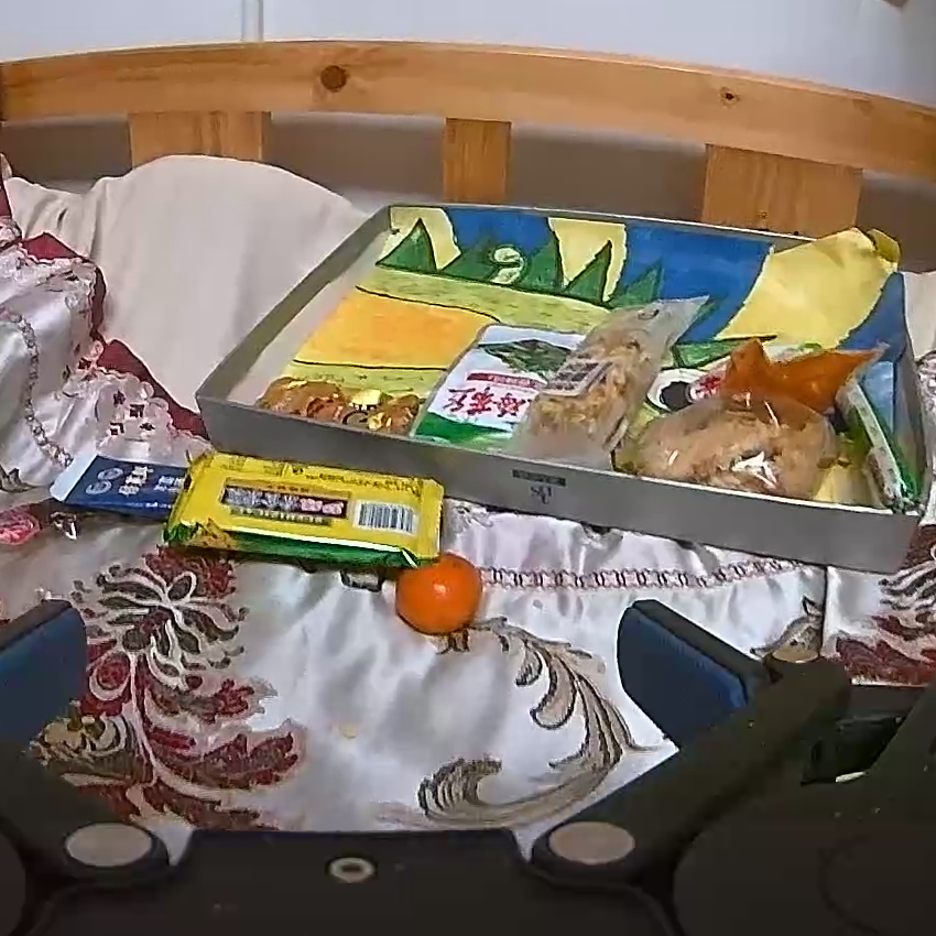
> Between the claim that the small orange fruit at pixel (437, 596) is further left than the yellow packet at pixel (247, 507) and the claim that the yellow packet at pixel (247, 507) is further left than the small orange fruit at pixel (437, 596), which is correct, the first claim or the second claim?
the second claim
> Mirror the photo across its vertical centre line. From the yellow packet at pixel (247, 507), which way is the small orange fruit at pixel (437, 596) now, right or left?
left
